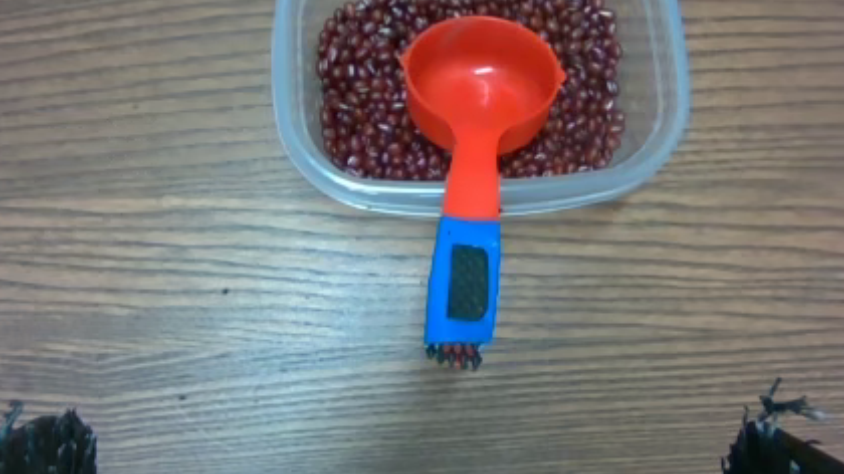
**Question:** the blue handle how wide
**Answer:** 2.2 cm.

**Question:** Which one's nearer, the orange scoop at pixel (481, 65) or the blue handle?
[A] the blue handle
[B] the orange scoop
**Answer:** A

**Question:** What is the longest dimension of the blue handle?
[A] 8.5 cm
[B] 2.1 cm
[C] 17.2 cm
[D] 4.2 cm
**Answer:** D

